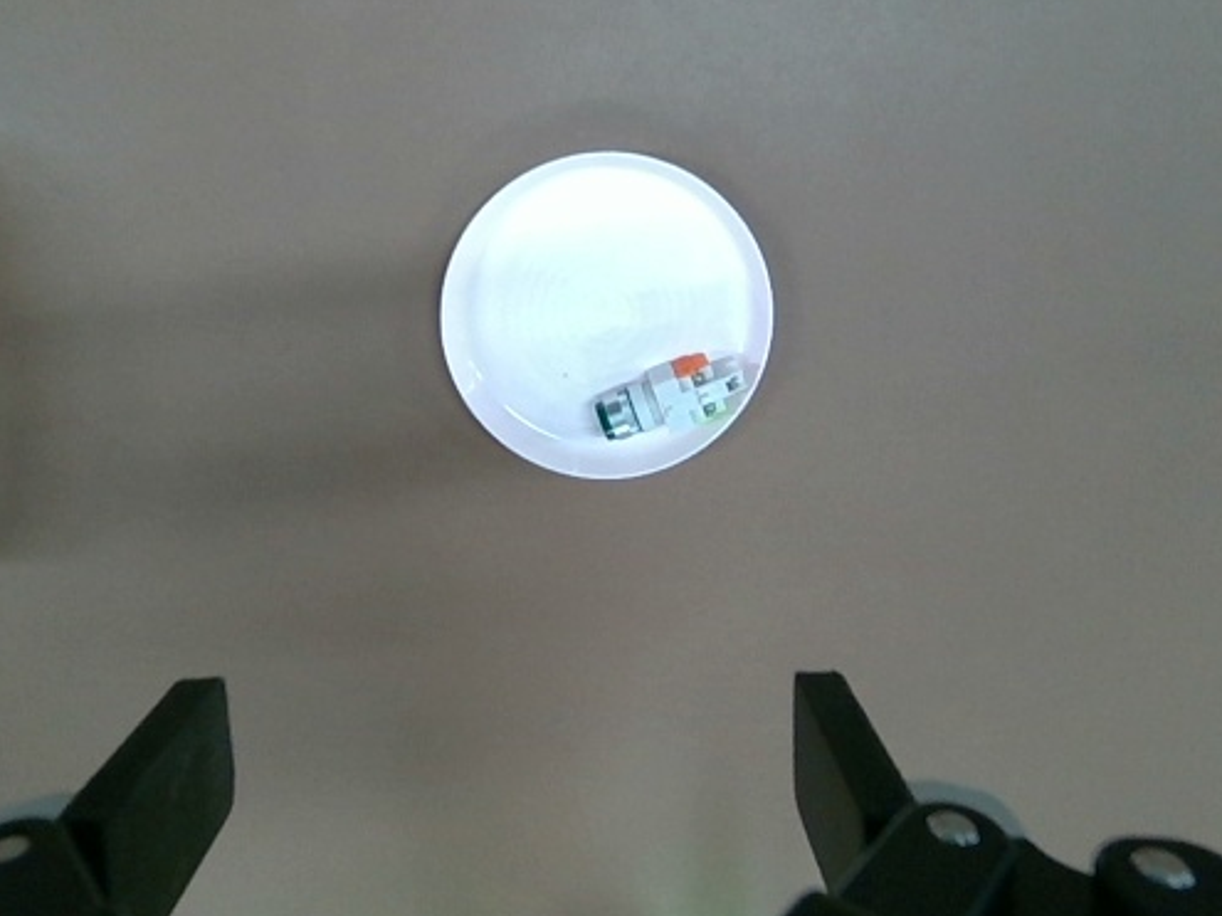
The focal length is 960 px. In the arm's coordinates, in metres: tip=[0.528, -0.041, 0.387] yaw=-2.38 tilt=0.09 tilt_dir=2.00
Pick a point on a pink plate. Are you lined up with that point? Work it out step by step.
Pink plate: at (571, 304)
Spot straight below the gripper: (570, 313)
Error right in the image ~ 0.001 m
Error up in the image ~ 0.005 m
Image right, in the arm's axes = (cos(yaw), sin(yaw)) = (cos(-2.38), sin(-2.38)) = (-0.724, -0.690)
Image up, in the arm's axes = (-sin(yaw), cos(yaw)) = (0.690, -0.724)
Move = error right * image right + error up * image up = 0.001 * (-0.724, -0.690) + 0.005 * (0.690, -0.724) = (0.003, -0.004) m
Goal = tip + move = (0.528, -0.041) + (0.003, -0.004) = (0.531, -0.045) m
Distance to move = sqrt(0.003**2 + (-0.004)**2) = 0.005 m
Lined up (within 0.02 m)? 0.005 < 0.02, so yes
